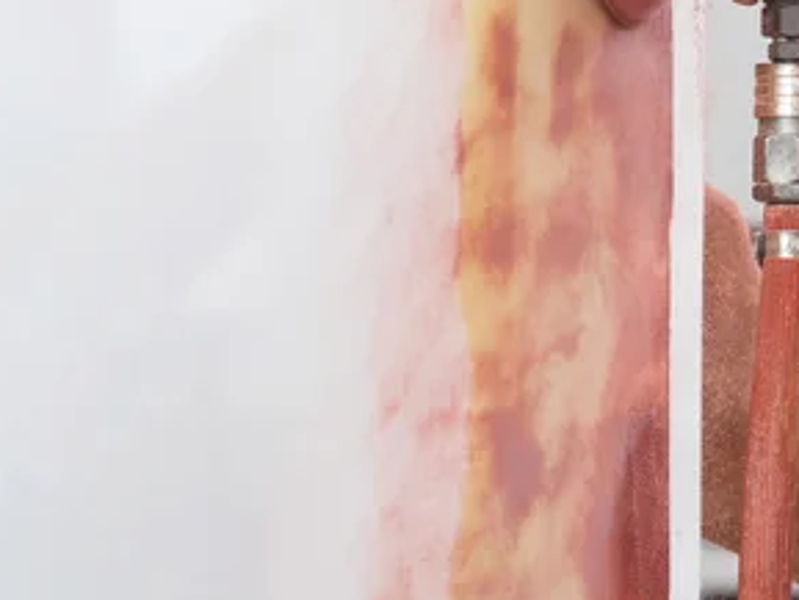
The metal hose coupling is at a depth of 103.4 centimetres.
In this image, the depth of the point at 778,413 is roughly 100.3 centimetres.
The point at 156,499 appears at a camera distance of 78.9 centimetres.
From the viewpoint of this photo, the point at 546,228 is 95.7 centimetres away.
